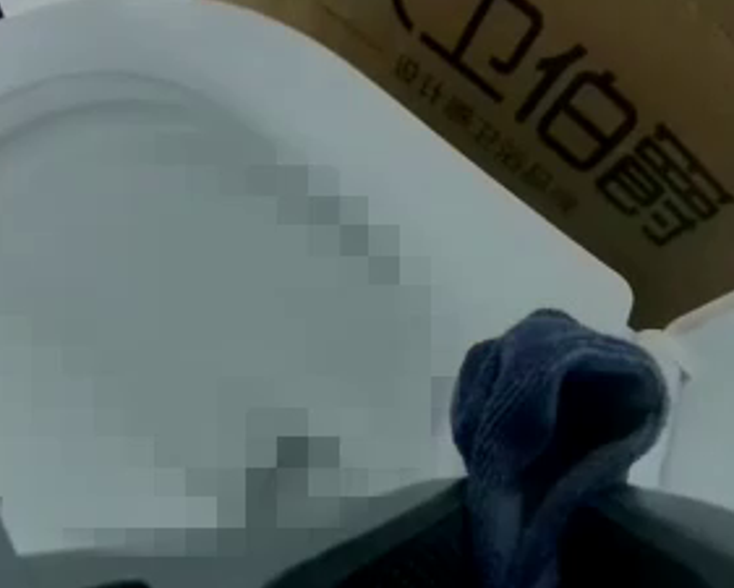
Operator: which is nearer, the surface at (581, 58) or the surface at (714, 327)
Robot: That would be the surface at (714, 327).
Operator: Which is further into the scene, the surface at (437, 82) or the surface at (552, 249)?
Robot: The surface at (437, 82) is deeper.
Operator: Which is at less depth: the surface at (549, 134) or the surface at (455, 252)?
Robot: Should be the surface at (455, 252).
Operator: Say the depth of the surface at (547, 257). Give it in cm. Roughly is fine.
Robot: I'd estimate 19 cm.
